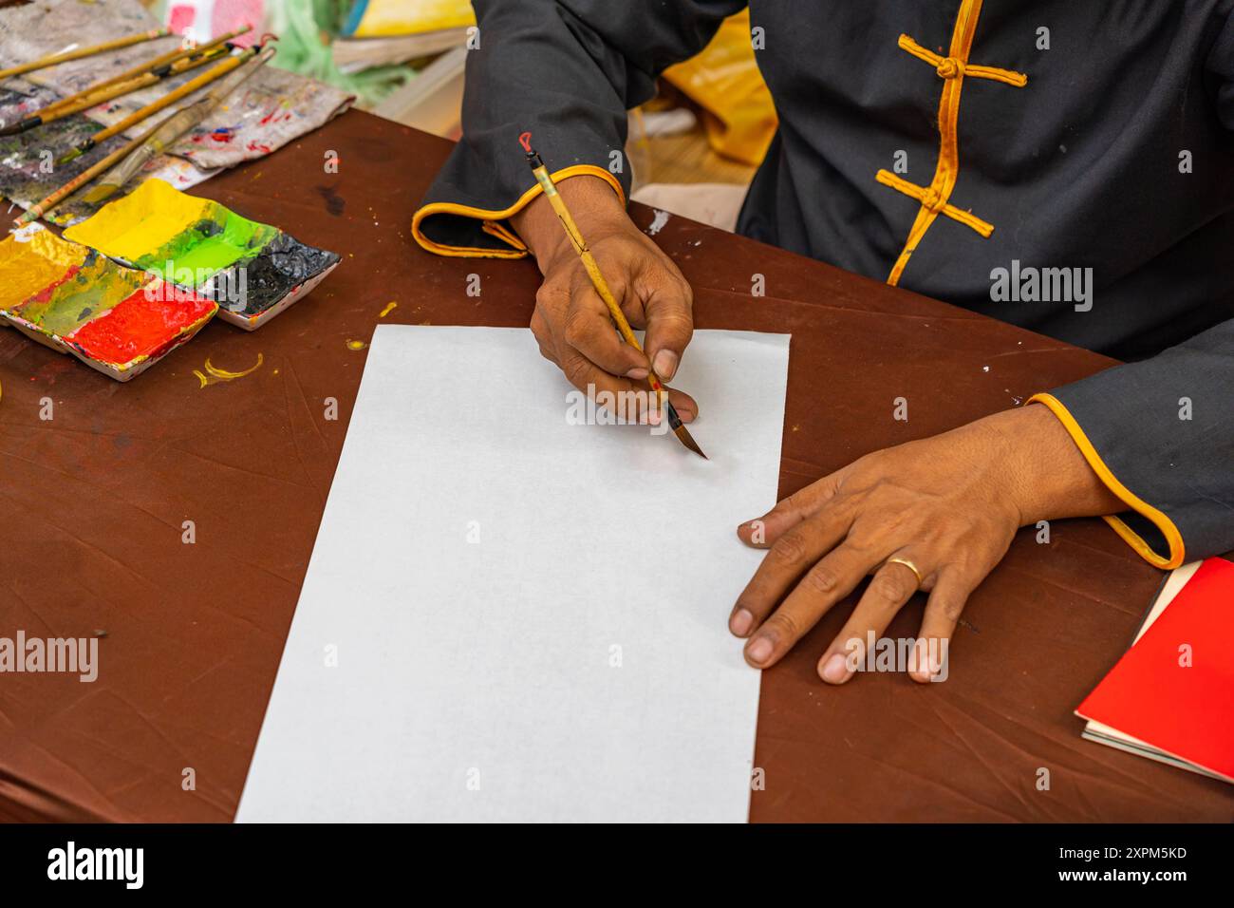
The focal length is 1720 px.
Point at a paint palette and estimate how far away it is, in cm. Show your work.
Pixel: (208, 251)
Opposite edges: (65, 231), (316, 286)
Span in the image = √((316 − 65)² + (286 − 231)²) = 257 px
Physical span ≈ 15.4 cm
Distance from the camera = focal length × physical span ÷ span in the image = 1720 × 15.4 ÷ 257 = 103.1 cm
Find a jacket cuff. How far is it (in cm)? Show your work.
Pixel: (485, 221)
Opposite edges: (416, 241), (618, 181)
Span in the image = √((618 − 416)² + (241 − 181)²) = 211 px
Physical span ≈ 13.0 cm
Distance from the camera = focal length × physical span ÷ span in the image = 1720 × 13.0 ÷ 211 = 106.0 cm
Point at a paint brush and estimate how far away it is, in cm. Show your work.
Pixel: (603, 288)
Opposite edges: (521, 138), (703, 459)
Span in the image = √((703 − 521)² + (459 − 138)²) = 369 px
Physical span ≈ 19.9 cm
Distance from the camera = focal length × physical span ÷ span in the image = 1720 × 19.9 ÷ 369 = 92.8 cm
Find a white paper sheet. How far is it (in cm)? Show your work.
Pixel: (526, 595)
Opposite edges: (308, 818), (781, 336)
Span in the image = √((781 − 308)² + (818 − 336)²) = 675 px
Physical span ≈ 34.0 cm
Distance from the camera = focal length × physical span ÷ span in the image = 1720 × 34.0 ÷ 675 = 86.6 cm
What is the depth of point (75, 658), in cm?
85.0
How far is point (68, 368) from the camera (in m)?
0.980
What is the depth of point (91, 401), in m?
0.962
